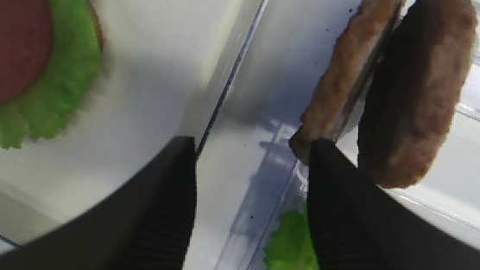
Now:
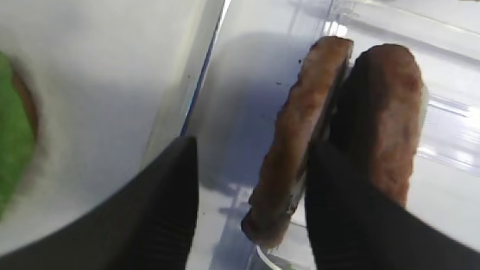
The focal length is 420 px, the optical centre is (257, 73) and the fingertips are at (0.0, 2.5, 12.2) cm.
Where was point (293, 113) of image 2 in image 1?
[352, 38]
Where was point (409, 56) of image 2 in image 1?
out of view
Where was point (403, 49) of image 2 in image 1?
out of view
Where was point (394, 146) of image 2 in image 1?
[444, 77]
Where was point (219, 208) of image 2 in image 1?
[260, 142]
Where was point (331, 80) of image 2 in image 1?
[390, 12]
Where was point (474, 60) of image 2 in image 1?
out of view
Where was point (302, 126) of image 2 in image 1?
[360, 50]
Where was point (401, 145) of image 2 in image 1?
[450, 76]
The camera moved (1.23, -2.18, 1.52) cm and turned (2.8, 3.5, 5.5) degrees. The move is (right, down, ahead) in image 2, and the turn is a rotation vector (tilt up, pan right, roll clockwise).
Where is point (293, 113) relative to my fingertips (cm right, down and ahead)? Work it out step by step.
Match in image 1: (352, 38)
Lens distortion: small
With the camera's turn undone = (352, 38) rotated by (-2.8, -3.5, -5.5) degrees = (322, 51)
Disparity in y = 51 - 113 = -62 px
Pixels from centre = 51 - 73 = -22 px
Depth = (focal length * move down - pixels from centre * move ahead) / disparity = (420 * (-2.18) - (-22) * 1.52) / (-62) = (-915.6 - (-33.44)) / (-62) = -882.16 / (-62) = 14.2 cm
Right of the camera = (x - centre x) * depth / focal length = (293 - 257) * 14.2 / 420 = 1.2 cm
Down from the camera = (y - centre y) * depth / focal length = (113 - 73) * 14.2 / 420 = 1.4 cm
Offset = (right, down, depth) - fingertips = (1.2, 1.4, 14.2) - (0.0, 2.5, 12.2) = (1.2, -1.1, 2.0) cm
If I closed now, would that point be between the fingertips? no
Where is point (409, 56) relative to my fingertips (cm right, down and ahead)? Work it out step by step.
Match in image 1: out of view, so can't triangulate
Estimated depth ≈ 16.0 cm
Right of the camera = (x - centre x) * depth / focal length = (409 - 257) * 16.0 / 420 = 5.8 cm
Down from the camera = (y - centre y) * depth / focal length = (56 - 73) * 16.0 / 420 = -0.6 cm
Offset = (right, down, depth) - fingertips = (5.8, -0.6, 16.0) - (0.0, 2.5, 12.2) = (5.8, -3.1, 3.8) cm
If I closed now, would that point be between the fingertips? no
